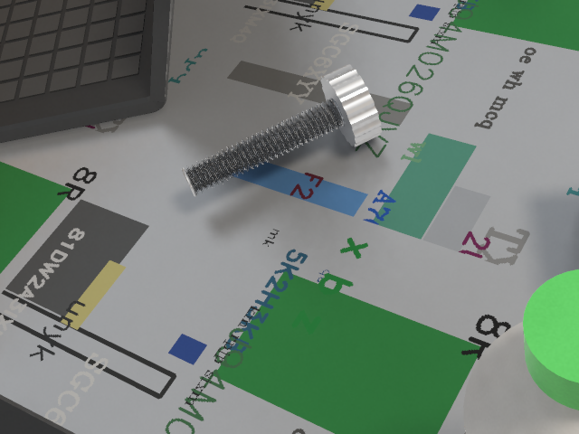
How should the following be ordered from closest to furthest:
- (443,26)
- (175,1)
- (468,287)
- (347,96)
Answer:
(468,287) → (347,96) → (443,26) → (175,1)

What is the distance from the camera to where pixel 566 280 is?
206 mm

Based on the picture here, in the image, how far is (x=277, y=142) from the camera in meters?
0.429

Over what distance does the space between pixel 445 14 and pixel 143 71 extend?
6.79 inches

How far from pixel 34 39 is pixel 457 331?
0.328 m

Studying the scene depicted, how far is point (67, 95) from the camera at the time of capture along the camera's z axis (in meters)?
0.507

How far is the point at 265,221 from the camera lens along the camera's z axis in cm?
43.0

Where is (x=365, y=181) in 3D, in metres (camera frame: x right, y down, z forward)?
(0.037, -0.017, 0.431)

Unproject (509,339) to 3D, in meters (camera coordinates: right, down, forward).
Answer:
(0.059, 0.033, 0.236)

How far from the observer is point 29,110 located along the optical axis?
50.6 centimetres

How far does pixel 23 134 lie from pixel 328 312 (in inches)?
8.80

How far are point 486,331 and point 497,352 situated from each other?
132mm

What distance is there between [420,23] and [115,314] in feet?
0.754

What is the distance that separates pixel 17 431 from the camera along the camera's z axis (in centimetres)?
37.8

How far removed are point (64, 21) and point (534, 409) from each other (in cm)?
42.8

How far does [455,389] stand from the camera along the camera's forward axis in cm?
35.3

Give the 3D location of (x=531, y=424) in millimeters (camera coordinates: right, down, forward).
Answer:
(58, 50, 212)

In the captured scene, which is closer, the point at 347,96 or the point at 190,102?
the point at 347,96

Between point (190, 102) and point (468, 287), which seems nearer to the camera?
point (468, 287)

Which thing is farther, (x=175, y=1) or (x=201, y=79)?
(x=175, y=1)

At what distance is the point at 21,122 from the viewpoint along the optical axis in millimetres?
501

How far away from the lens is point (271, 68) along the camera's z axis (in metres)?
0.498

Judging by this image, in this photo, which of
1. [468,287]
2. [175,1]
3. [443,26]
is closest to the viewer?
[468,287]
